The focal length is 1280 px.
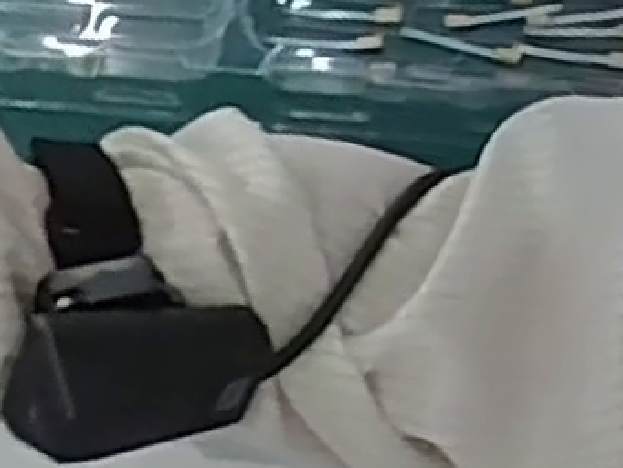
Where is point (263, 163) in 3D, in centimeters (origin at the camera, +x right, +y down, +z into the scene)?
(-1.4, -2.1, 37.8)

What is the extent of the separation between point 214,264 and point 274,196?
0.030 m

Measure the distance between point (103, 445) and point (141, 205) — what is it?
0.261ft

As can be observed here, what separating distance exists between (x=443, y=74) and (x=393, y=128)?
4.4cm

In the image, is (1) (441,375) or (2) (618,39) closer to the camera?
(1) (441,375)

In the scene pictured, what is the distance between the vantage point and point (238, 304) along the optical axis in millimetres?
354

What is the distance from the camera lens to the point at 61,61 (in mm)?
614

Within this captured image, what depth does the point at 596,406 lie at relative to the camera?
1.156 feet

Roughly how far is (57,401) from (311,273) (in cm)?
9.7

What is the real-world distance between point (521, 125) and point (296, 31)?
269mm

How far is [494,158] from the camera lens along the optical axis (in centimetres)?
39.8

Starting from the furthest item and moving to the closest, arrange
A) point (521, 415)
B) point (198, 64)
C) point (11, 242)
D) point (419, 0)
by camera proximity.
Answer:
point (419, 0)
point (198, 64)
point (521, 415)
point (11, 242)

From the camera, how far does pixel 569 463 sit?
358mm

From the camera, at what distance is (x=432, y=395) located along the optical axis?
0.366 m

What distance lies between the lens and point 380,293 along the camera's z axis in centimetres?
37.7

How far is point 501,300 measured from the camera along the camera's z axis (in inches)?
14.12

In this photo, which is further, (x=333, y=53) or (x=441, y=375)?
(x=333, y=53)

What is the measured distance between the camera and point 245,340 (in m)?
0.353

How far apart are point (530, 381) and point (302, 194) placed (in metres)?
0.084

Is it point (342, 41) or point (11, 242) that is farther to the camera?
point (342, 41)

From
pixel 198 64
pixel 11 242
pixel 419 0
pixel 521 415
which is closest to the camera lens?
pixel 11 242

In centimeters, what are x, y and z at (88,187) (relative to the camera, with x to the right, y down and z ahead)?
(-6.4, -1.3, 36.2)

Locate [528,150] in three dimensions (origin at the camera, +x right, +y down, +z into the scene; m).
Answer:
(0.065, -0.025, 0.392)
